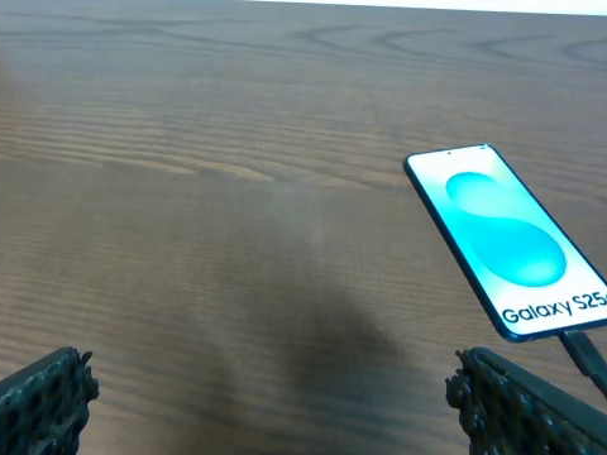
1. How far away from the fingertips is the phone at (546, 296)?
21.6 cm
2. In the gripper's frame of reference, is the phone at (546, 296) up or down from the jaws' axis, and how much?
down 6.7 cm
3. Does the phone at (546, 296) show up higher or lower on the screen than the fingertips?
higher
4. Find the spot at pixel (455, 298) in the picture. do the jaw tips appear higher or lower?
lower
